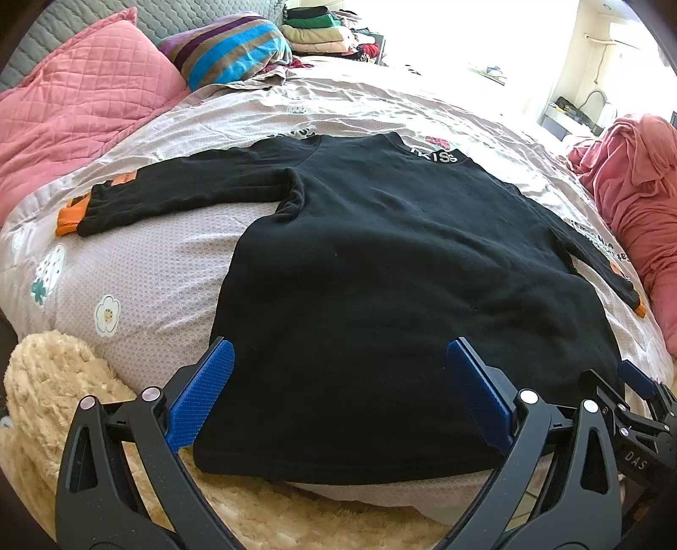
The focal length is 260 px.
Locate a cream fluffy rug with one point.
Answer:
(51,381)

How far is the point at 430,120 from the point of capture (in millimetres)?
553

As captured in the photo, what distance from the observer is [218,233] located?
0.21 metres

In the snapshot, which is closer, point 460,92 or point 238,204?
point 238,204

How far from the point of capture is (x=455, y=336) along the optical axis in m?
0.17

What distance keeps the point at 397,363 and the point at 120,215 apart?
300 millimetres

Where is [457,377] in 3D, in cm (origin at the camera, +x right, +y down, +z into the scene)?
(5.1, 4.6, 9.7)

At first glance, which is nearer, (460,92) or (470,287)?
(470,287)

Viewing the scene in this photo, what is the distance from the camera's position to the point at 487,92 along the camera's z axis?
1.99 meters

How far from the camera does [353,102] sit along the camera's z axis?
0.54m

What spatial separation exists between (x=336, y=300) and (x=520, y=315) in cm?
16.4

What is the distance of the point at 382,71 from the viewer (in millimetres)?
1128

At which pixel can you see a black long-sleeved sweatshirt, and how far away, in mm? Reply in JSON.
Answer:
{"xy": [381, 262], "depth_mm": 197}

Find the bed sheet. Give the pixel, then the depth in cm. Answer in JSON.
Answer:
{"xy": [148, 288], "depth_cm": 17.0}

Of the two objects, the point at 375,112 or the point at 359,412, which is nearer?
the point at 359,412

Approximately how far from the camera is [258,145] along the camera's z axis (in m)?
0.32

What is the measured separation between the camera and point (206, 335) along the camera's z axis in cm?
15.8

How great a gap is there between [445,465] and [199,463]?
0.16 m

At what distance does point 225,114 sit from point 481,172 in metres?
0.50

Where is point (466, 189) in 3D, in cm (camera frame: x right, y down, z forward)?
(19.0, -12.0, 34.3)
